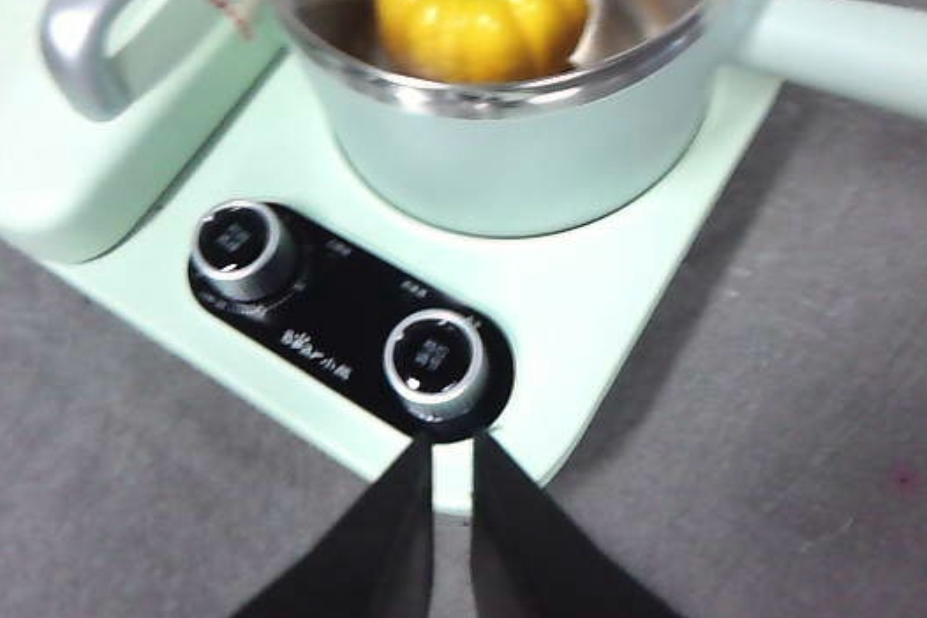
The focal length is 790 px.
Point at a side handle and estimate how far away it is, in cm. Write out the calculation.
Position in the image: (926, 66)
Edges: (866, 100), (883, 5)
Size in the image = √((883 − 866)² + (100 − 5)²) = 97 px
Real size ≈ 2.8 cm
Depth = focal length × real size ÷ size in the image = 790 × 2.8 ÷ 97 = 22.8 cm
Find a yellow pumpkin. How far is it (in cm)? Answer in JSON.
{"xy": [480, 0], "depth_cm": 27.9}
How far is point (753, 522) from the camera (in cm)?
29.6
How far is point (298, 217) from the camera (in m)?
0.306
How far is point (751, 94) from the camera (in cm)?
30.6
